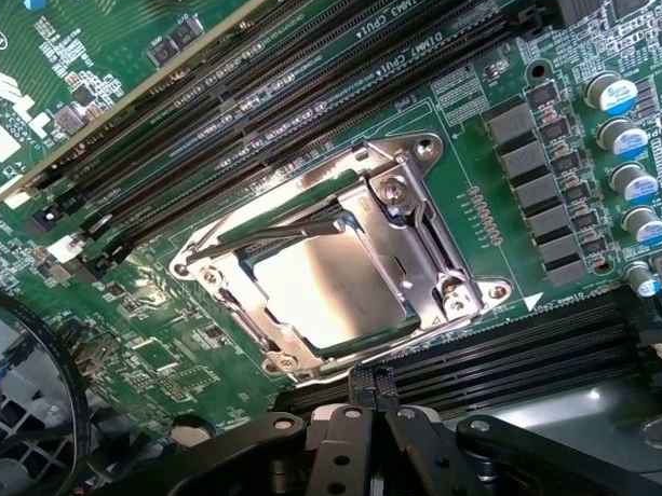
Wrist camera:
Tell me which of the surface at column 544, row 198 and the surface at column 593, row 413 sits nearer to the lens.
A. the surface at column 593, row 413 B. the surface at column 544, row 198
B
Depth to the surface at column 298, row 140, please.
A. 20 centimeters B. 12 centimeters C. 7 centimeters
B
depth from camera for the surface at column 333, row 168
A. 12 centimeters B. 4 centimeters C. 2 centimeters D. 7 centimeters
A
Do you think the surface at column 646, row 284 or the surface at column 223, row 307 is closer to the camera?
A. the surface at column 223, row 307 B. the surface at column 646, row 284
B
